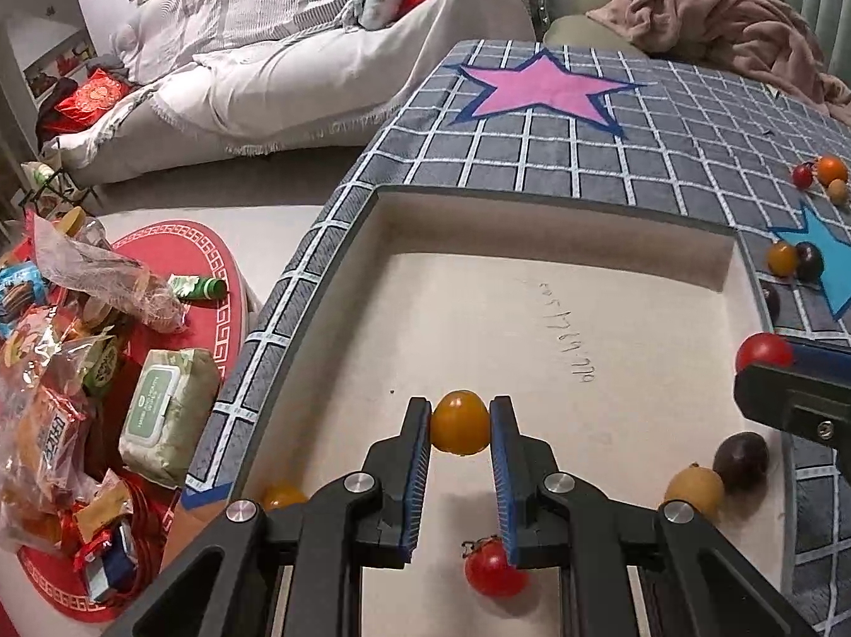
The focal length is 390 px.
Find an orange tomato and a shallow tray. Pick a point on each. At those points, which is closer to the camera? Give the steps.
Orange tomato: pixel (460, 423), depth ≈ 11.2 cm
Shallow tray: pixel (558, 222), depth ≈ 19.9 cm
Compare the depths: 11.2 < 19.9
Answer: orange tomato
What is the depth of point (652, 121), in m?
0.31
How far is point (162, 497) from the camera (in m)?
0.30
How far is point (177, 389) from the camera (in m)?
0.33
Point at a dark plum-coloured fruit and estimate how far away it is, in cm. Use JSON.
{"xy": [741, 459], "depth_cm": 11.6}
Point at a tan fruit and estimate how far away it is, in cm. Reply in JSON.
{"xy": [695, 489], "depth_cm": 11.0}
